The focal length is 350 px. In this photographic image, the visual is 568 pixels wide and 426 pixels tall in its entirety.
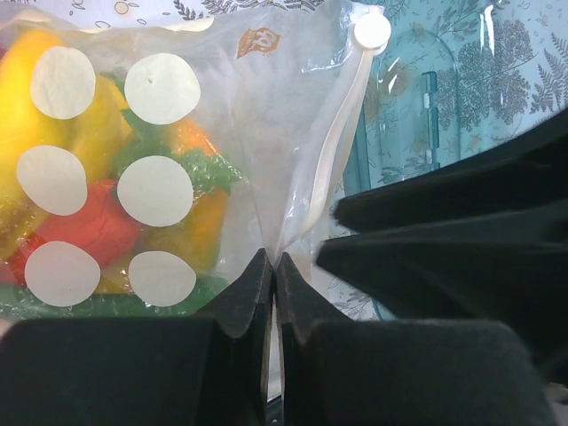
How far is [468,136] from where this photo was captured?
36.2 cm

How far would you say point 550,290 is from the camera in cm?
10.7

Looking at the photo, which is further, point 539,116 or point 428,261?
point 539,116

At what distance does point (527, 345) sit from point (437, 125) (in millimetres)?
281

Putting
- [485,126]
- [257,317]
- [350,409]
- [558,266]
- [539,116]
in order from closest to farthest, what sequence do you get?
[350,409], [257,317], [558,266], [485,126], [539,116]

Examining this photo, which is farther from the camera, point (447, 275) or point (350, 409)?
point (447, 275)

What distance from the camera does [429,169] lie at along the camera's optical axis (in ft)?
1.144

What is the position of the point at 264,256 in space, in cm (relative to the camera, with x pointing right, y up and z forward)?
(-0.5, -1.5, 13.2)

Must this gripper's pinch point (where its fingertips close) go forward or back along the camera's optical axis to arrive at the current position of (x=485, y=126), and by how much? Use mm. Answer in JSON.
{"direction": "forward", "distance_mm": 219}

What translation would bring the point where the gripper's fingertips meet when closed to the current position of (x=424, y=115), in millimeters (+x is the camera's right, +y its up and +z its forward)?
(145, 116, 188)

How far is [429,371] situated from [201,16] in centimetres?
28.7

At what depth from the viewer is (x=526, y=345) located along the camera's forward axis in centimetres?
11.1

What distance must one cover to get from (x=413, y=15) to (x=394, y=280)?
0.955 feet

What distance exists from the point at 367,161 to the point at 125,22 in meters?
0.224

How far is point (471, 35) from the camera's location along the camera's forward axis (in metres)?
0.343

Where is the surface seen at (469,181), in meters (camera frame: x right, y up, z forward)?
(0.074, 0.013, 0.133)

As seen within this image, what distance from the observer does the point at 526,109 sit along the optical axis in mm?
387

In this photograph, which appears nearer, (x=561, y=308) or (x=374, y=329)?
(x=374, y=329)

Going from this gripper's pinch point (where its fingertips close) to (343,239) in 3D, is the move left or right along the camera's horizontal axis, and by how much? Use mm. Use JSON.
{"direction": "right", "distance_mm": 27}

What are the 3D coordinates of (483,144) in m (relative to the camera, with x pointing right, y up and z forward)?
(0.222, 0.078, 0.372)

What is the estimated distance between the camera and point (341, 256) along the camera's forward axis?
0.132 metres

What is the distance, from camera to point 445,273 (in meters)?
0.119

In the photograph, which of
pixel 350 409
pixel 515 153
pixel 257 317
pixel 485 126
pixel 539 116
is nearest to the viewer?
pixel 350 409

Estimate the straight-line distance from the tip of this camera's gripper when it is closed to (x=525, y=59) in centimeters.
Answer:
40.0

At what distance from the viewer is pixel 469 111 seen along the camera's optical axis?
0.357 m

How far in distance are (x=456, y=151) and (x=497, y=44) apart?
0.118m

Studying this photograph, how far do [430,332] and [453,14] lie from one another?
39.4cm
